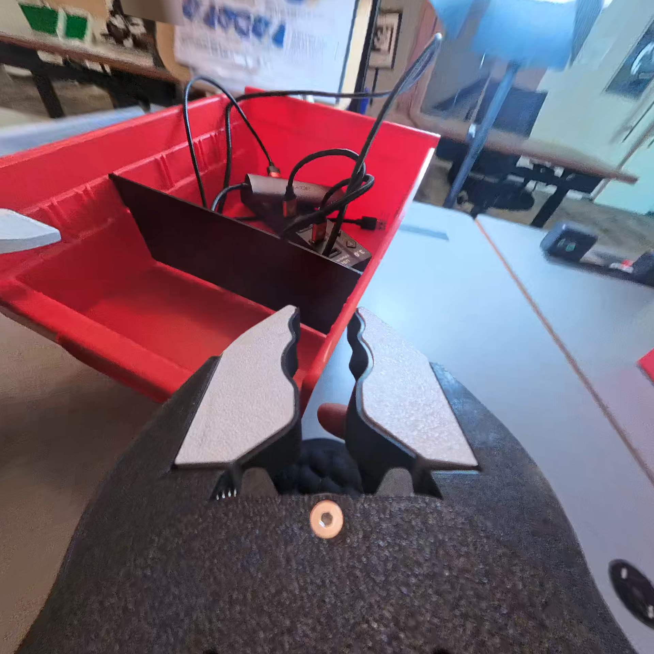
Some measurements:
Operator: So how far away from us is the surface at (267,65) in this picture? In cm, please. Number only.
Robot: 46.1
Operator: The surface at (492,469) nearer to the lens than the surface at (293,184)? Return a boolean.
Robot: true
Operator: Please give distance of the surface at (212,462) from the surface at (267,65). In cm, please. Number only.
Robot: 62.1
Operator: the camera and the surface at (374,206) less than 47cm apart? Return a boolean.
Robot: true
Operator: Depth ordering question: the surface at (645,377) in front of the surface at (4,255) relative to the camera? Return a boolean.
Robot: false
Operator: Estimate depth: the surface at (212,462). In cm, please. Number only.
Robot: 6.3
